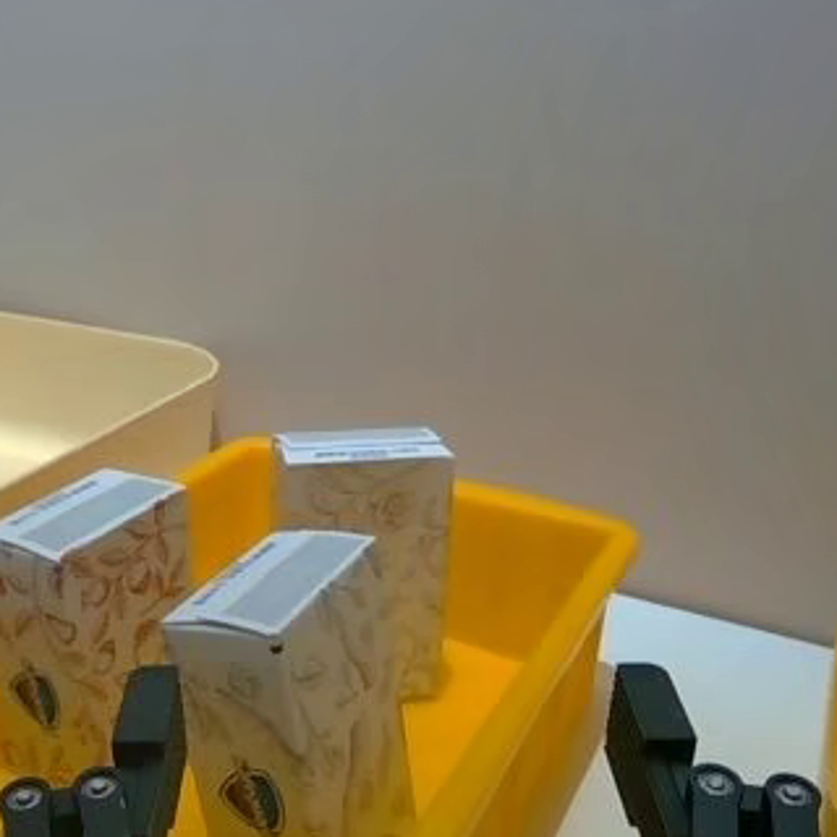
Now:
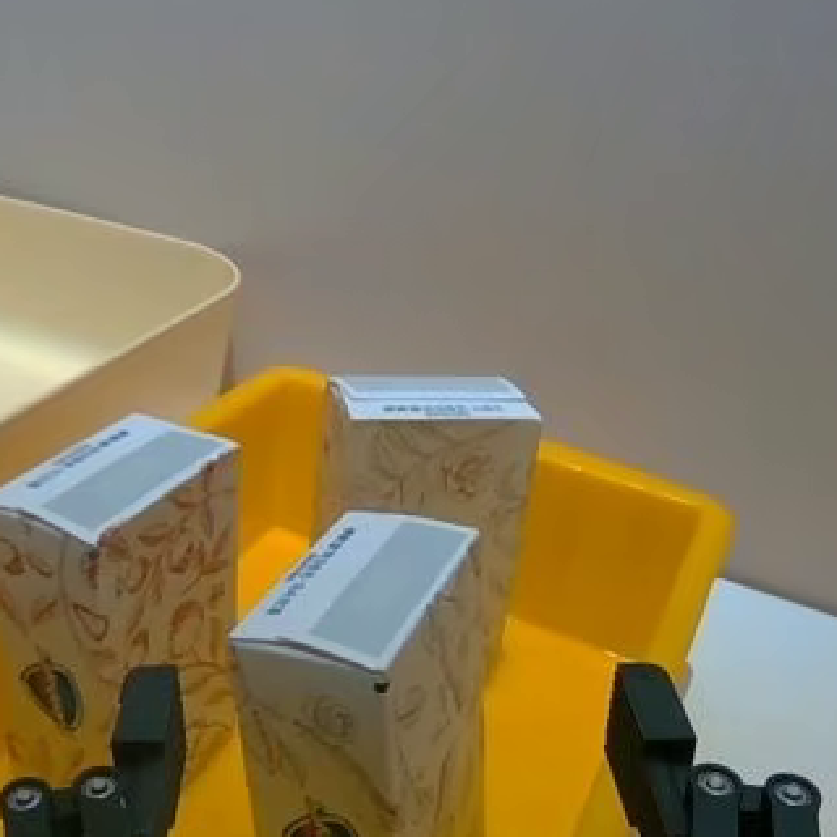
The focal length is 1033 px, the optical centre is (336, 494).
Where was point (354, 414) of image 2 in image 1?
[290, 461]
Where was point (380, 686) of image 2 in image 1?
[275, 648]
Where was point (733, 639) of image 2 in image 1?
[670, 656]
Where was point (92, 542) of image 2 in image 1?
[57, 560]
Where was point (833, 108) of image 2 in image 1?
[701, 183]
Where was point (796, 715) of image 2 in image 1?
[723, 716]
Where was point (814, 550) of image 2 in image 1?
[744, 573]
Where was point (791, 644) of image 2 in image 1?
[725, 659]
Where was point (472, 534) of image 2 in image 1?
[371, 542]
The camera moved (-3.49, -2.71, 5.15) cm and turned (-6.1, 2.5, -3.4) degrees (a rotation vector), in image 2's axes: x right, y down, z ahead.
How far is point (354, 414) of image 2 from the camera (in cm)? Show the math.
Match in image 1: (290, 461)
Lens distortion: small
With the camera's turn undone = (290, 461) rotated by (6.1, -2.5, 3.4) degrees = (249, 346)
Disparity in x = 249 - 354 = -105 px
Pixels from centre = 249 - 336 = -87 px
Depth = (focal length × move right - pixels from centre × move ahead) / disparity = (1033 × (-3.49) - (-87) × 5.15) / (-105) = (-3605.17 - (-448.05)) / (-105) = -3157.12 / (-105) = 30.1 cm
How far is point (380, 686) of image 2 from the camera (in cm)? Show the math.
Match in image 1: (275, 648)
Lens distortion: small
With the camera's turn undone = (275, 648) rotated by (6.1, -2.5, 3.4) degrees = (225, 532)
Disparity in x = 225 - 380 = -155 px
Pixels from centre = 225 - 336 = -111 px
Depth = (focal length × move right - pixels from centre × move ahead) / disparity = (1033 × (-3.49) - (-111) × 5.15) / (-155) = (-3605.17 - (-571.65)) / (-155) = -3033.52 / (-155) = 19.6 cm
